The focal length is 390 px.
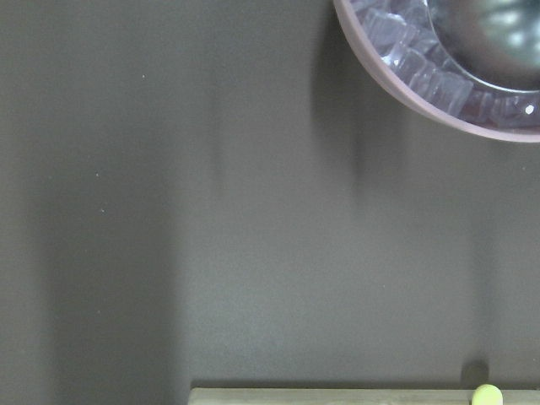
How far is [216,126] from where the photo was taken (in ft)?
0.872

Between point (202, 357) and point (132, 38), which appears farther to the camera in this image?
point (202, 357)

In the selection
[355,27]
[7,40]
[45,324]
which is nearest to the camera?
[355,27]

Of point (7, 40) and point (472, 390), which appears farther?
point (472, 390)

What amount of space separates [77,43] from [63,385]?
240 millimetres

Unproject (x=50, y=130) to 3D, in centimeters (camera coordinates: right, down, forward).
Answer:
(-14.9, -4.8, 26.3)

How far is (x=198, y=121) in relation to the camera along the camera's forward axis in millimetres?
265

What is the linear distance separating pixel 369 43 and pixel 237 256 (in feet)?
0.537

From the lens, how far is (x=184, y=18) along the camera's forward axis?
258mm

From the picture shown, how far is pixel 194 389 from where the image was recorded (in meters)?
0.285

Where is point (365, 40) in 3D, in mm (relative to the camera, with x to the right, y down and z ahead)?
(43, -73, 178)

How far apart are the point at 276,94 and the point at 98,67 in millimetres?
120

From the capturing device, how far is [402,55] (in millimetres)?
203

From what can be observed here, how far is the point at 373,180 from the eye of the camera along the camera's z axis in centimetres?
27.3

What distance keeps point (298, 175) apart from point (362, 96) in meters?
0.069

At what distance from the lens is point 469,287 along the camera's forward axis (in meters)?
0.283

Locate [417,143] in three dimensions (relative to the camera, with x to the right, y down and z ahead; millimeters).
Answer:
(101, -40, 271)

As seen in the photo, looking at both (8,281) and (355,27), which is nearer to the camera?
(355,27)

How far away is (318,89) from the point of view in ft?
0.870

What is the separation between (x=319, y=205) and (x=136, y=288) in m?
0.142

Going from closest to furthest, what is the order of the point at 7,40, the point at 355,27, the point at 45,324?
1. the point at 355,27
2. the point at 7,40
3. the point at 45,324

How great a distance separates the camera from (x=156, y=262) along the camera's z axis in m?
0.274

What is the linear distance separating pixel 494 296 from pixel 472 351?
4.4cm
